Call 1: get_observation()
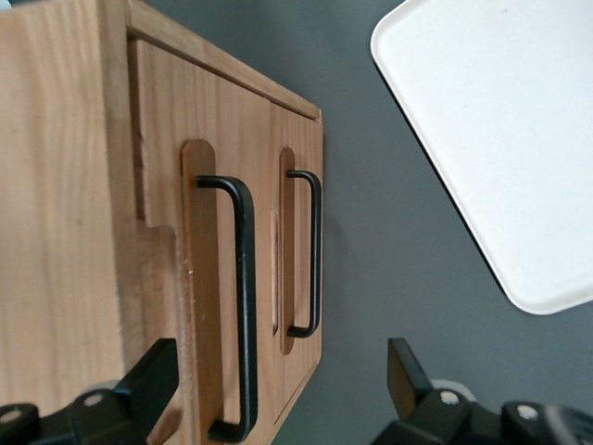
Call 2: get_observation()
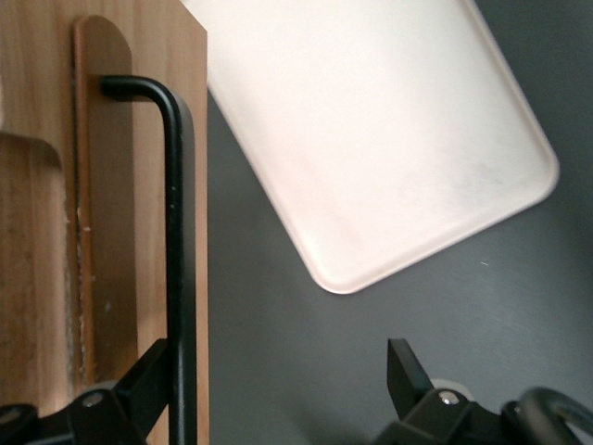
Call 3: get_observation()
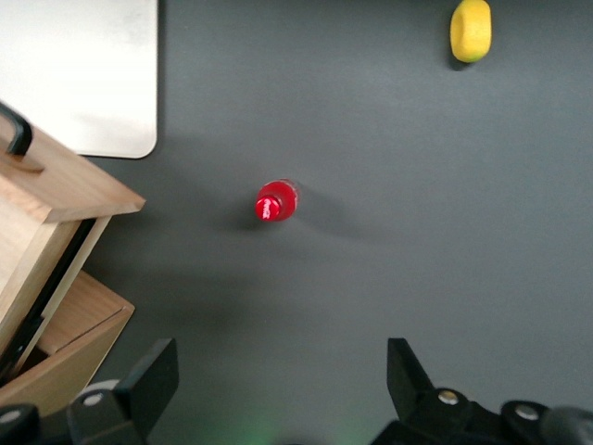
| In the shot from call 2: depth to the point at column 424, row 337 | 0.395m |
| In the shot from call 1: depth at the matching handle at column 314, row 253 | 0.366m |
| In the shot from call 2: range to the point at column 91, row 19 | 0.129m |
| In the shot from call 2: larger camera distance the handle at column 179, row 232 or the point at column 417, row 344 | The point at column 417, row 344 |
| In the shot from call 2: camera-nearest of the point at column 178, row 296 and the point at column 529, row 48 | The point at column 178, row 296 |
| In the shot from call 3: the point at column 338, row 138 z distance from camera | 0.555m |
